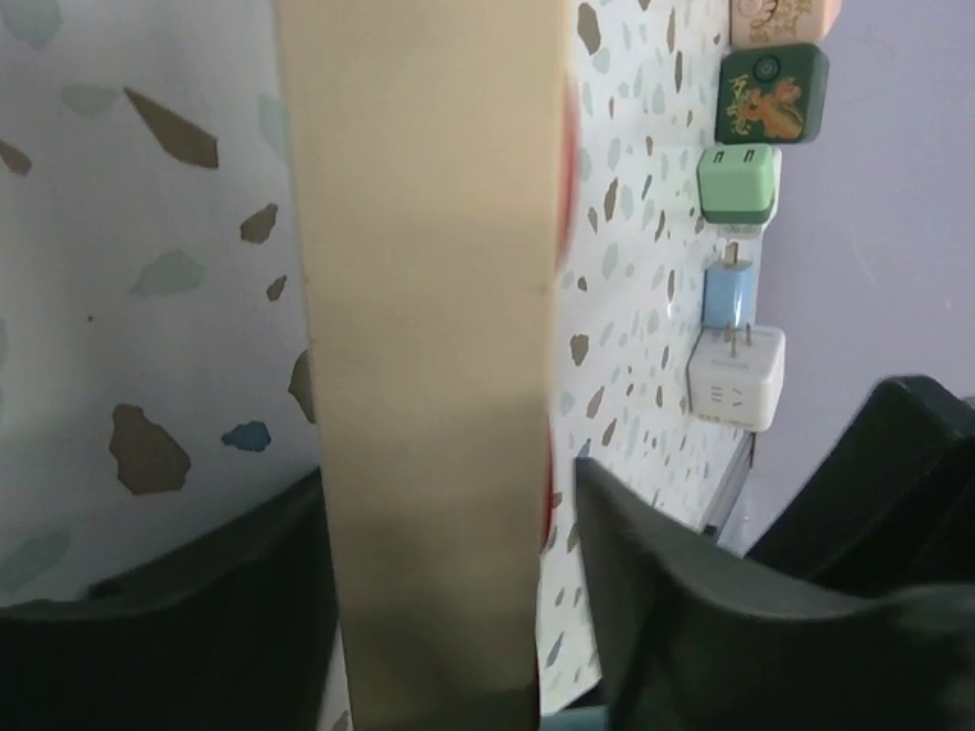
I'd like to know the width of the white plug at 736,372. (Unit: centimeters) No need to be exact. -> 6 centimeters.
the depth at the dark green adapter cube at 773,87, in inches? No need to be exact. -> 14 inches.
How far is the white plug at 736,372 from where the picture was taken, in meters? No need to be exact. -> 0.41 meters.
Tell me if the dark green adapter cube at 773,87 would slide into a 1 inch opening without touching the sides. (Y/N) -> N.
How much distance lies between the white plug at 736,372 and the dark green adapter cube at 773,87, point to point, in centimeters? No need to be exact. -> 18 centimeters.
